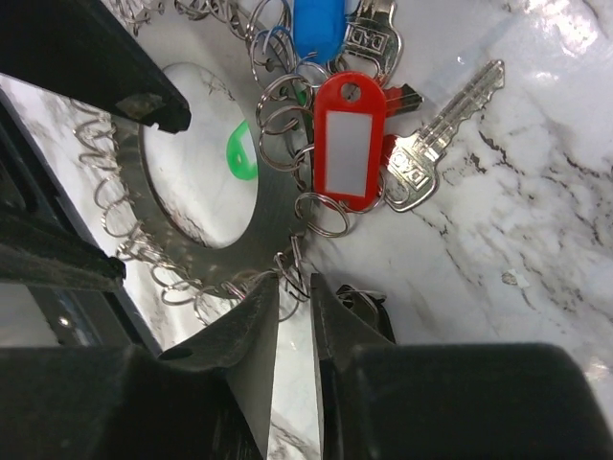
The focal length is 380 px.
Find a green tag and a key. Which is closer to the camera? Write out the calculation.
Green tag: at (243, 163), depth ≈ 16.3 cm
Key: at (374, 40), depth ≈ 11.9 cm
Depths: 11.9 < 16.3
Answer: key
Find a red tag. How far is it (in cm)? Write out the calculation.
Pixel: (350, 124)
Endpoints: (315, 136), (383, 144)
Size in the image = √((383 - 315)² + (144 - 136)²) = 68 px
True size ≈ 2.2 cm
Depth = focal length · true size / size in the image = 380 · 2.2 / 68 = 12.3 cm
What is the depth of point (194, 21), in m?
0.160
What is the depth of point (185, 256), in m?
0.205
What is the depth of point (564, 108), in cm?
9.7
